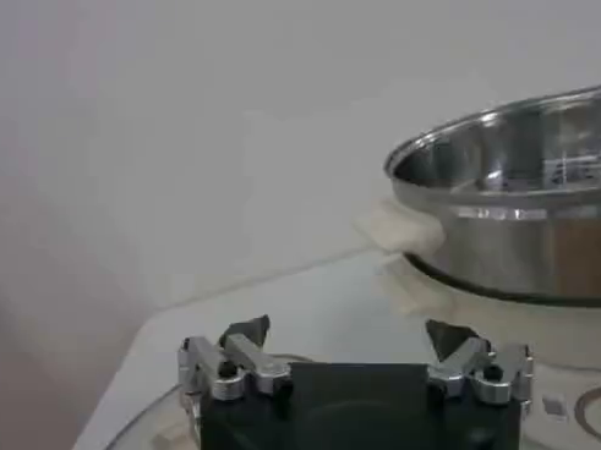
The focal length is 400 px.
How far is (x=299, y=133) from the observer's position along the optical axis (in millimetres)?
646

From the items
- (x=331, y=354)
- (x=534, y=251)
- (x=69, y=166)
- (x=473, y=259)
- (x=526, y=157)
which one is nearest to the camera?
(x=534, y=251)

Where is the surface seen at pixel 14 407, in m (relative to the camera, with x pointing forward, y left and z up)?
(0.828, 0.558, -0.358)

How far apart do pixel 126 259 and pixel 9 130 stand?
0.259 meters

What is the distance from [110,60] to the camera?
0.605 m

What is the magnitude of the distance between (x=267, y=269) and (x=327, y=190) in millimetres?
180

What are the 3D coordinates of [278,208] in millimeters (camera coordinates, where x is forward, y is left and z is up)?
(689, 36, 28)

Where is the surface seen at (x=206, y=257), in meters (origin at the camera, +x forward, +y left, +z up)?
(0.719, 0.163, -0.057)

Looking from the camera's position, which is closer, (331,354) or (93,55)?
(331,354)

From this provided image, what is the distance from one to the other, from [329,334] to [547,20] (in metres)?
0.575

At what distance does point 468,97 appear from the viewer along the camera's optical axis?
629mm

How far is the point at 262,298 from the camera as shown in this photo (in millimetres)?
672

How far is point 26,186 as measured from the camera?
670mm

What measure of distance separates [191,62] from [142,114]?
0.109 meters

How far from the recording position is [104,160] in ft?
2.155

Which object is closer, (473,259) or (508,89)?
(473,259)

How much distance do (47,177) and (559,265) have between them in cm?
71.4

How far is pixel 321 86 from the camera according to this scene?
62.0 cm

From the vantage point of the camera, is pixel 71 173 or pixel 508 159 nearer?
pixel 508 159

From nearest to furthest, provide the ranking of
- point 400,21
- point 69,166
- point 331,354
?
point 331,354 < point 400,21 < point 69,166

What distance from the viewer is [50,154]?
2.141 feet

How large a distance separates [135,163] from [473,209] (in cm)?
56.7

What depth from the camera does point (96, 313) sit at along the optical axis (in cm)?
75.3
